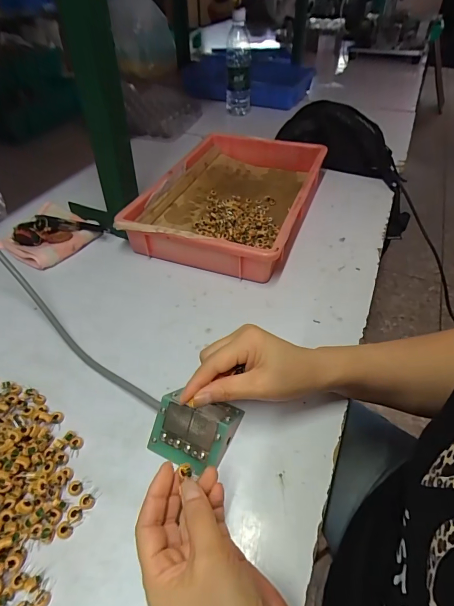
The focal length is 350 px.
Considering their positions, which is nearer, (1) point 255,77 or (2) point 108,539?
(2) point 108,539

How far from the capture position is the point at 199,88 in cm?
113.7

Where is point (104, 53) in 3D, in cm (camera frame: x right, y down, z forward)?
(-14.2, -29.0, 41.0)

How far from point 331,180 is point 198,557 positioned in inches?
27.41

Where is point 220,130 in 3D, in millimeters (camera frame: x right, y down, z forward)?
(-19, -512, 1050)

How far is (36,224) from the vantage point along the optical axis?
563mm

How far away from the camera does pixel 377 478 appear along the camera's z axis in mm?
468

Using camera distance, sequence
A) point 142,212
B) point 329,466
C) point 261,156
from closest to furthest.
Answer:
point 329,466
point 142,212
point 261,156

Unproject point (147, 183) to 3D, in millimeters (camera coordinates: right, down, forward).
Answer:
(-206, -309, 913)

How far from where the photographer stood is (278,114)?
1.065 meters

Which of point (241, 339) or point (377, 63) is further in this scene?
point (377, 63)

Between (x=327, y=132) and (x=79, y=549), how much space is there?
755mm

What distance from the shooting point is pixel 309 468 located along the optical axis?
0.319m

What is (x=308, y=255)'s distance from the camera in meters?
0.534

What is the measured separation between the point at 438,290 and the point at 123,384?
1585 millimetres

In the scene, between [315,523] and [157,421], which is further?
[157,421]

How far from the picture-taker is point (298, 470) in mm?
318

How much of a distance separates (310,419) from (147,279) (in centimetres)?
29.8

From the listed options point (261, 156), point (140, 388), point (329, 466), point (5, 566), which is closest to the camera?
point (5, 566)

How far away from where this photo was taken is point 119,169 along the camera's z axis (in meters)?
0.508

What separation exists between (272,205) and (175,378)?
0.382 meters

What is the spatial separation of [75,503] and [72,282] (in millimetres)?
297

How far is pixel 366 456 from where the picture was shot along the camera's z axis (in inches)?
19.54
